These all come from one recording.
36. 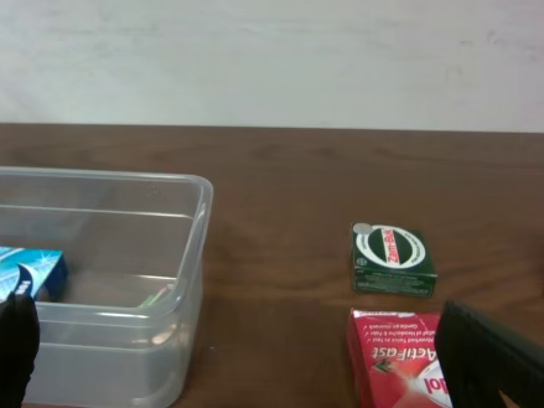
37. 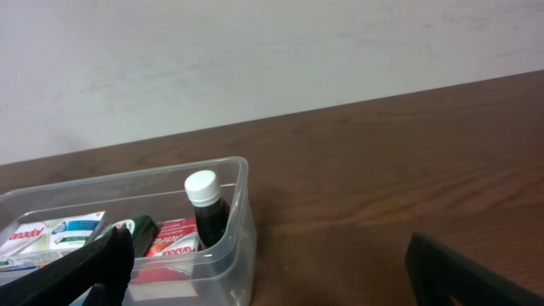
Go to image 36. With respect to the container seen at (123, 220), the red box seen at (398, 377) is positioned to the right in the frame.
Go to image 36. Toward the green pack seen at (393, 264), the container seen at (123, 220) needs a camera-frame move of 21.2 cm right, 3.6 cm down and 0.5 cm forward.
